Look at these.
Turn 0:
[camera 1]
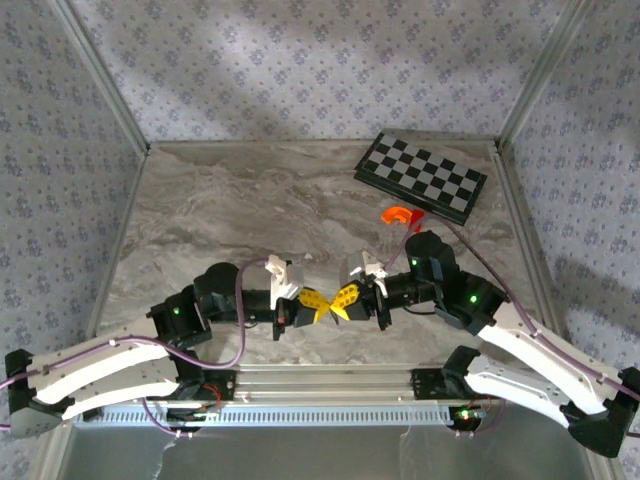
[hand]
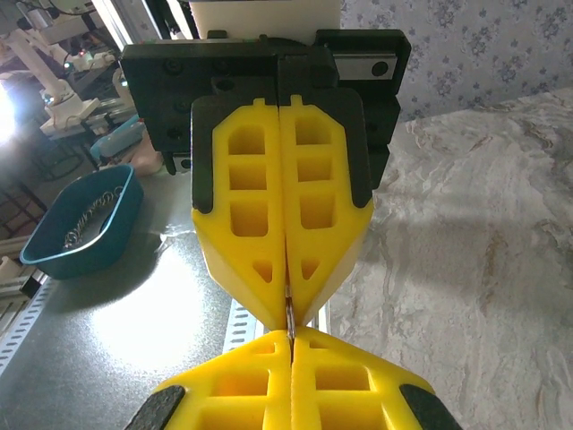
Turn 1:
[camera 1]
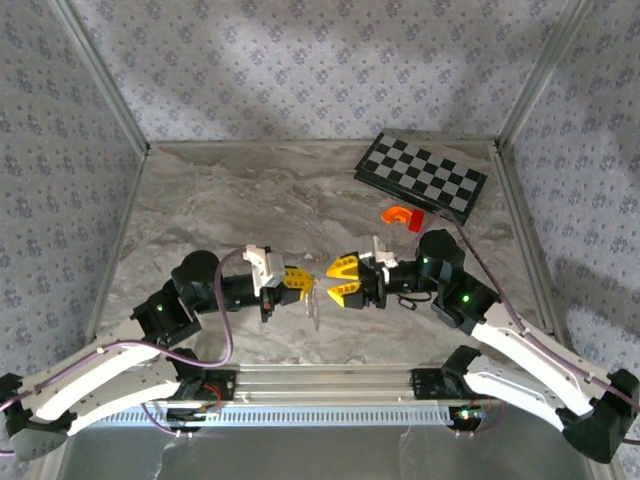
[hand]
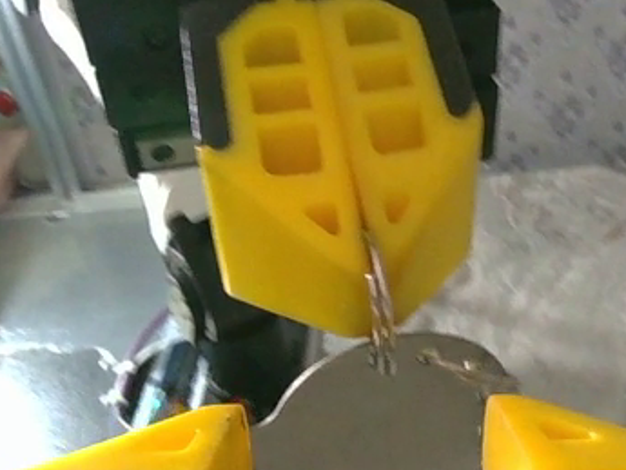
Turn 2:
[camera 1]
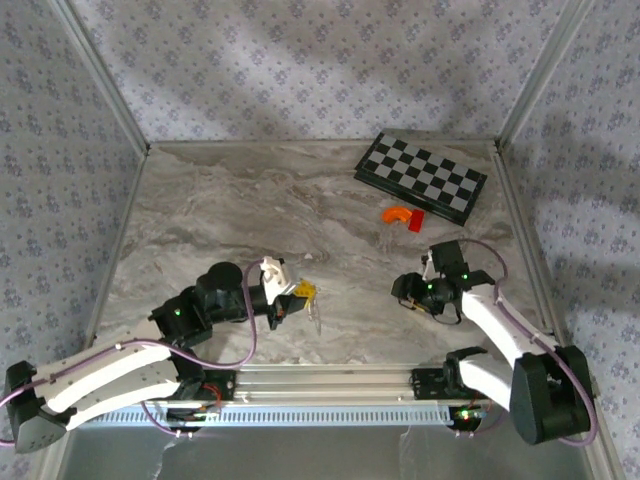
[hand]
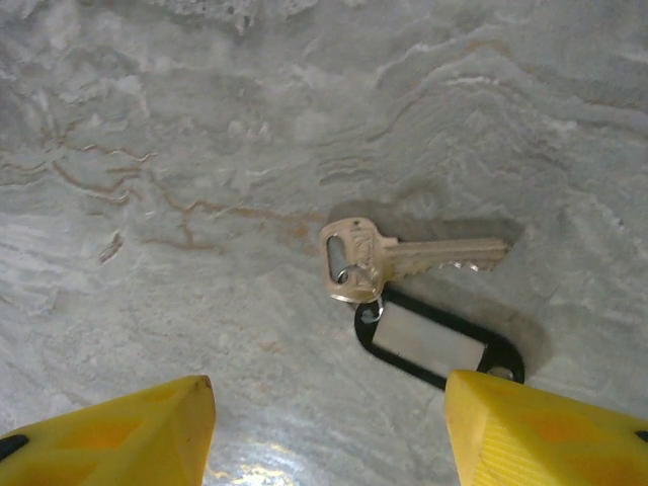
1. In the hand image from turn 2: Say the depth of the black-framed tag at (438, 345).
11.2 cm
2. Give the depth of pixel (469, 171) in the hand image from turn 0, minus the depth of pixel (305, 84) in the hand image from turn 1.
39.6 cm
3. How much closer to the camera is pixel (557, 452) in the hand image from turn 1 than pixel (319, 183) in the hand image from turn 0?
2.4 cm
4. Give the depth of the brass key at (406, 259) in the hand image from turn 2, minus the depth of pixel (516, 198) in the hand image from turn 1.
-56.9 cm
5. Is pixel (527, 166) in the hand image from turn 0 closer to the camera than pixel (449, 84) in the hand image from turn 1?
nope
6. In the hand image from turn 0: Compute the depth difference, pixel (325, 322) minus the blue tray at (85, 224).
-29.2 cm
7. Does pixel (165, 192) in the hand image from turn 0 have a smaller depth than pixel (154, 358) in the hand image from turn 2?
nope
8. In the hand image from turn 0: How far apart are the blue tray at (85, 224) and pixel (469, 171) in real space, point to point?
71.0 cm
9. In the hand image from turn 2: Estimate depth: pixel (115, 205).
16.8 cm
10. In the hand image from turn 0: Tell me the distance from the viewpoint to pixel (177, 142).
14.0 cm
